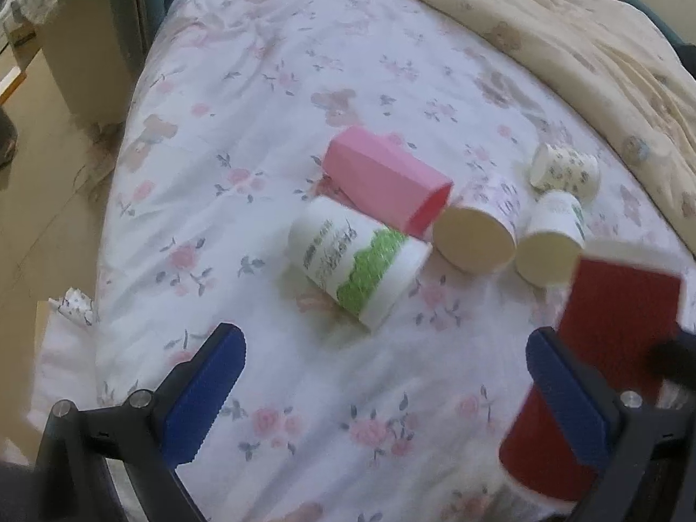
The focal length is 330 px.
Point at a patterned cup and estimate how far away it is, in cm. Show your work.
Position in the image: (363, 262)
Edges: (302, 212), (404, 291)
Apparent size = sqrt((404 - 302)^2 + (291 - 212)^2) = 129 px
Real size ≈ 8.1 cm
Depth = focal length * real size / apparent size = 330 * 8.1 / 129 = 20.7 cm
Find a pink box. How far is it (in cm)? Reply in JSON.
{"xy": [393, 187], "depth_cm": 23.7}
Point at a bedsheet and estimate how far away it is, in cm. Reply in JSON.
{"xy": [345, 462], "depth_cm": 17.8}
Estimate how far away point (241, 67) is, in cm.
31.5
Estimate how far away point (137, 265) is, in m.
0.188
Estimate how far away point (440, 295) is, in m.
0.268
